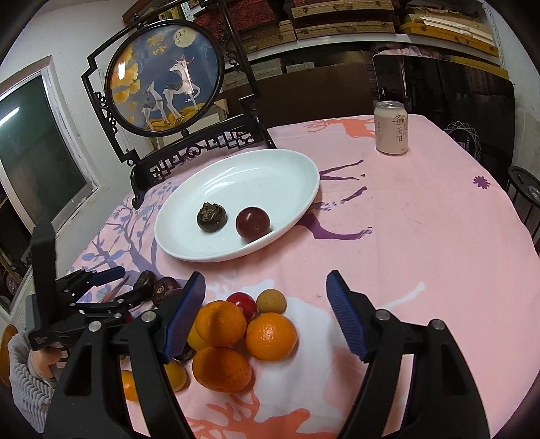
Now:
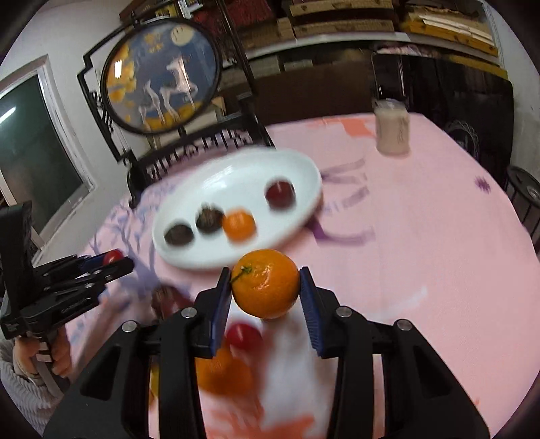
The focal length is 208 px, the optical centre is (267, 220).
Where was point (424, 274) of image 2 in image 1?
[421, 270]
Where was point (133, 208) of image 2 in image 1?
[136, 207]
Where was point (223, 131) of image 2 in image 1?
[226, 132]
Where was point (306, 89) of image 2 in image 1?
[308, 91]
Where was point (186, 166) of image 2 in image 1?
[188, 166]
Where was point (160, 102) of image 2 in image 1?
[163, 104]
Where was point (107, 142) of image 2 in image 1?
[111, 143]
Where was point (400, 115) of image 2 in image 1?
[399, 116]
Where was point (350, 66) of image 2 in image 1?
[352, 68]
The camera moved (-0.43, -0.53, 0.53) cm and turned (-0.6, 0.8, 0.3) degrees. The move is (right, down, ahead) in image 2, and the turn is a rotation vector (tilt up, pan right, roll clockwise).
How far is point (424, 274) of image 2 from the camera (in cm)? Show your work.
Same point in image 1: (421, 270)
Lens distortion: too large to triangulate
Depth ≈ 14.8 cm
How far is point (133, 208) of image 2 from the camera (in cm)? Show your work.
Same point in image 1: (136, 207)
Lens distortion: too large to triangulate
Depth ≈ 44.8 cm
